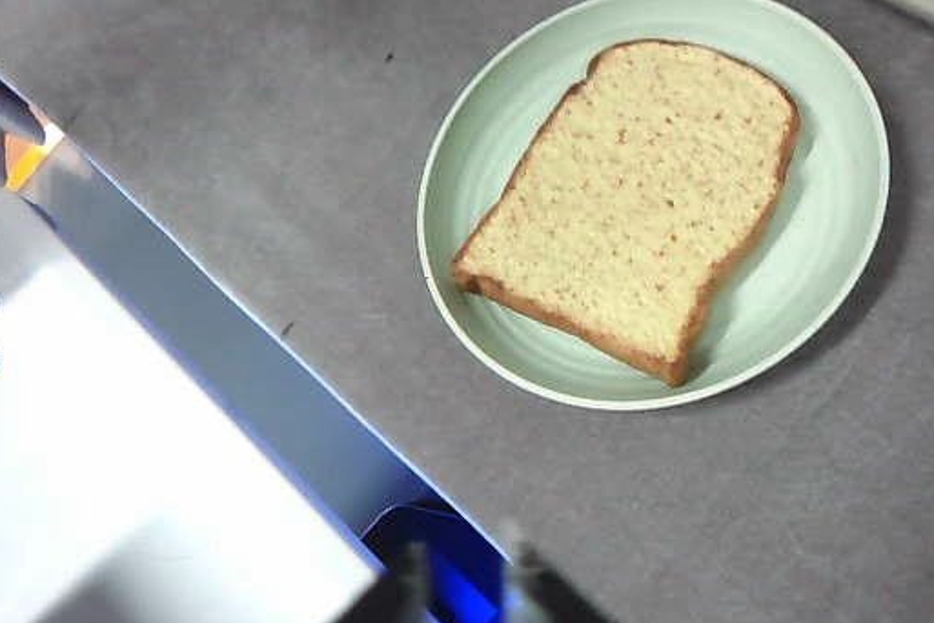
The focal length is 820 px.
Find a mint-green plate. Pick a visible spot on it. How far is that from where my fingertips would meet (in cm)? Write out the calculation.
Where the fingertips would meet: pixel (469, 563), depth ≈ 13.4 cm
Mint-green plate: pixel (812, 252), depth ≈ 34.4 cm
Forward = object depth − fingertip depth = 34.4 − 13.4 = 21.0 cm
Right of the fingertips ≈ 14.3 cm
Down from the fingertips ≈ -9.0 cm
Distance = √(forward² + right² + down²) = √(21.0² + 14.3² + (-9.0)²) = 27.0 cm
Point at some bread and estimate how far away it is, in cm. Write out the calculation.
Pixel: (647, 184)
Edges: (564, 328), (711, 49)
Size in the image = √((711 − 564)² + (328 − 49)²) = 315 px
Actual size ≈ 14.4 cm
Depth = focal length × actual size / size in the image = 820 × 14.4 / 315 = 37.5 cm
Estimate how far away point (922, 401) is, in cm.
32.3
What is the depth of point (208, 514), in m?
0.409
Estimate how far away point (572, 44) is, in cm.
39.2
